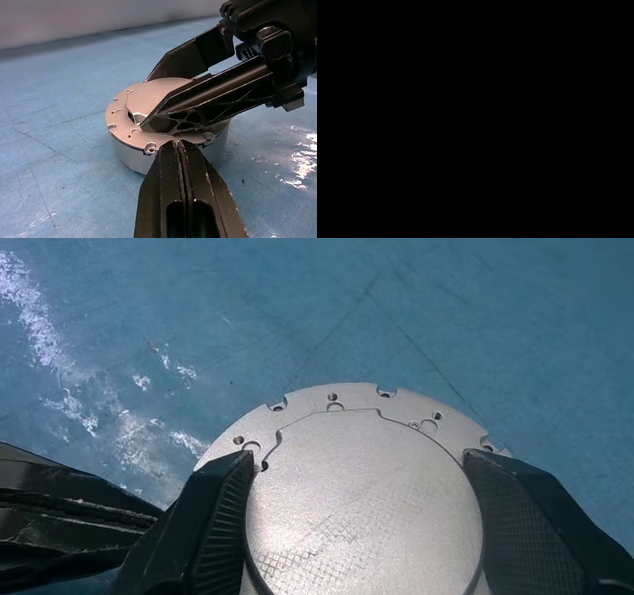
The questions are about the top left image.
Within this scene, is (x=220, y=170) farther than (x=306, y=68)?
Yes

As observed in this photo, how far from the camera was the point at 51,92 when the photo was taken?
25.5 centimetres

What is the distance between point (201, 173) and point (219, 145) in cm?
6.8

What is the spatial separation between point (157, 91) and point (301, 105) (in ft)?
0.292

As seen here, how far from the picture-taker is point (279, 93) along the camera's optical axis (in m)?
0.103

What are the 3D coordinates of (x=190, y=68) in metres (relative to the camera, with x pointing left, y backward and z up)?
(-0.025, -0.154, 0.041)

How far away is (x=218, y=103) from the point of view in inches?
3.85

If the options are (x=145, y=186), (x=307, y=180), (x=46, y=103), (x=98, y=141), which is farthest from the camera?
(x=46, y=103)

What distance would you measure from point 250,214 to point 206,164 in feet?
0.211

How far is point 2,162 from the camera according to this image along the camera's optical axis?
15.2cm

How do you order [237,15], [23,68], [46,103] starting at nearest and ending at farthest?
[237,15], [46,103], [23,68]

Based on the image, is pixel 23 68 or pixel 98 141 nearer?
pixel 98 141

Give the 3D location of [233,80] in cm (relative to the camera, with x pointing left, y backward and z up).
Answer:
(-3.7, -9.7, 2.0)

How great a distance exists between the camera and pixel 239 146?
15.9 centimetres

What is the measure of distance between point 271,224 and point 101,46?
440mm

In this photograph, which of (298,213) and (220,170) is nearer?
(298,213)

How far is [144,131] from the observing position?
12.6 cm

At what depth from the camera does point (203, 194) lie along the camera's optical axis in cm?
6.1

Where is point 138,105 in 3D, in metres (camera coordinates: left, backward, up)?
(0.014, -0.137, 0.011)

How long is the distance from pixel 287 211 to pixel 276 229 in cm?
1.5

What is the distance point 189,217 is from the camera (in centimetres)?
6.1

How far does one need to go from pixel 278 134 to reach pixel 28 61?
0.416m

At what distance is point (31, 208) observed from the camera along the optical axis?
119mm
